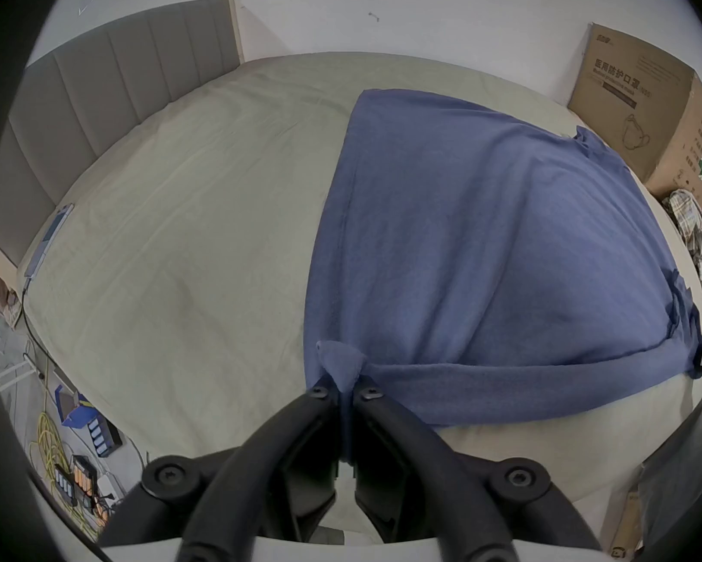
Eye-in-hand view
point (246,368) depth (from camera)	119 millimeters
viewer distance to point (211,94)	414 millimeters
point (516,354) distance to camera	124 millimeters
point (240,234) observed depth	167 millimeters
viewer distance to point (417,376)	117 millimeters
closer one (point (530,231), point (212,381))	point (212,381)
